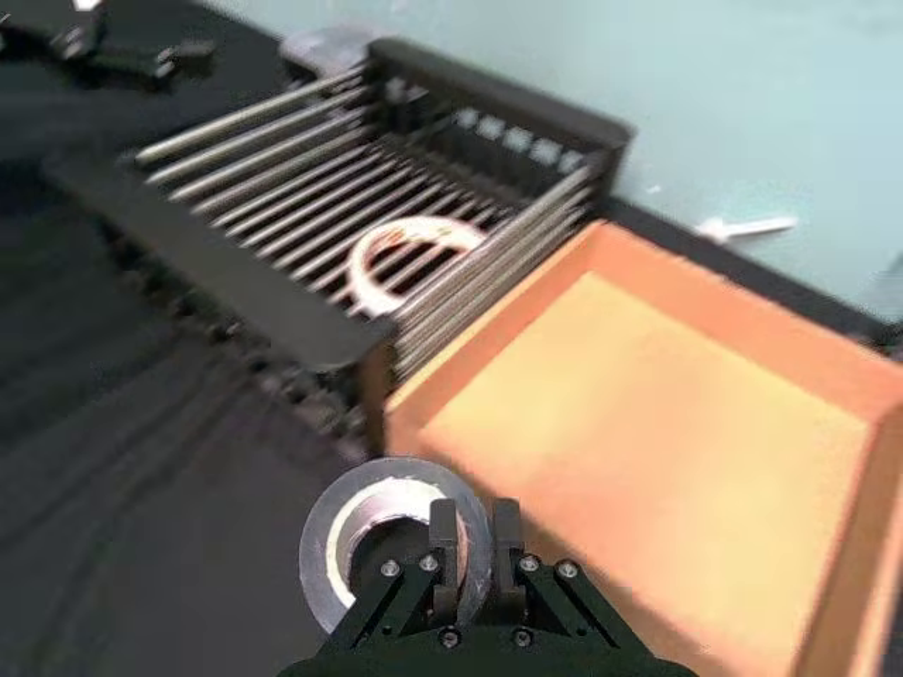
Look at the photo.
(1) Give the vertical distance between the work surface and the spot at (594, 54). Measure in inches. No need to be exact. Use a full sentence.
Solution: The spot at (594, 54) is 4 inches above the work surface.
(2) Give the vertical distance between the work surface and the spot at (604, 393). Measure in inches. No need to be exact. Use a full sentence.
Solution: Relative to the work surface, the height of the spot at (604, 393) is 0 inches.
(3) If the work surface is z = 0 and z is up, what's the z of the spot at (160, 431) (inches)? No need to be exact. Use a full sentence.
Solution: The spot at (160, 431) is 0 inches above the work surface.
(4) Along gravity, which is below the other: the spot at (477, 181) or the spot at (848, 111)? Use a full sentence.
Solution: The one that's lower is the spot at (477, 181).
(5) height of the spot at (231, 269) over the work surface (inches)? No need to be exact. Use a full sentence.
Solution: The spot at (231, 269) is 3 inches above the work surface.
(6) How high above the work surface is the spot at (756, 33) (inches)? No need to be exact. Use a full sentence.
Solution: Measured up from the work surface, the spot at (756, 33) is at 5 inches.
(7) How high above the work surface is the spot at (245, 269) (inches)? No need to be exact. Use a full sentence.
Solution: Measured up from the work surface, the spot at (245, 269) is at 3 inches.
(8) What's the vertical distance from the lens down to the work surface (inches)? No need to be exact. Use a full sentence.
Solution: The camera is 10 inches above the work surface.
